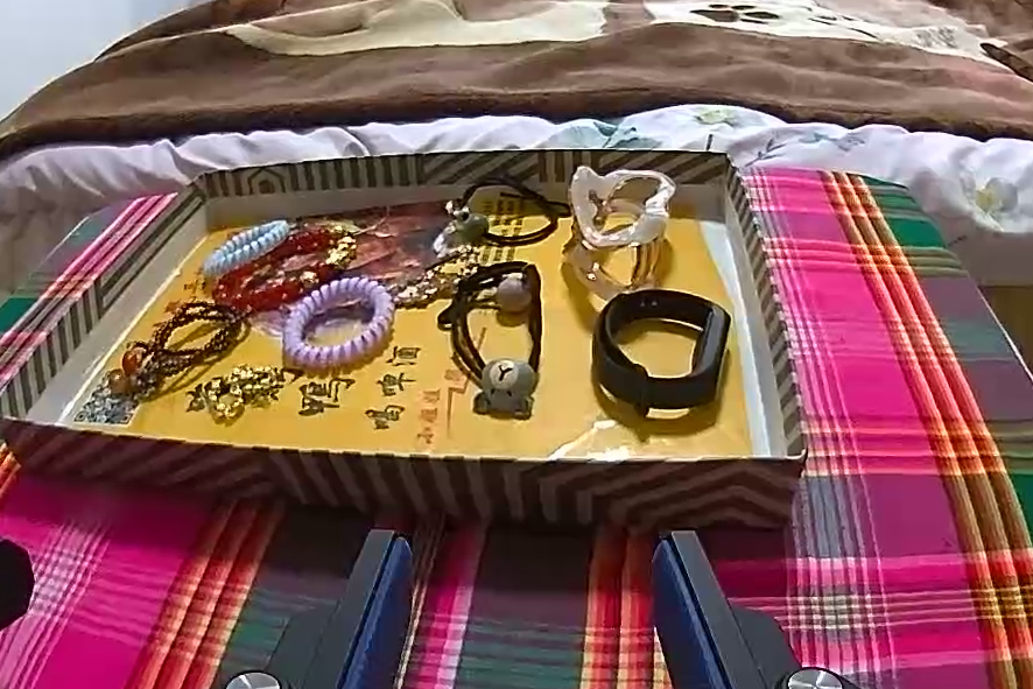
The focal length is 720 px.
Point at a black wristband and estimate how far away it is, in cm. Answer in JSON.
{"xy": [619, 375], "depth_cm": 26.6}
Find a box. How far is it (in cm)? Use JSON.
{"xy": [749, 486], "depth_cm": 21.0}
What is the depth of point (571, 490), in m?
0.218
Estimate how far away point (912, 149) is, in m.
0.580
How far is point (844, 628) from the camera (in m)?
0.194
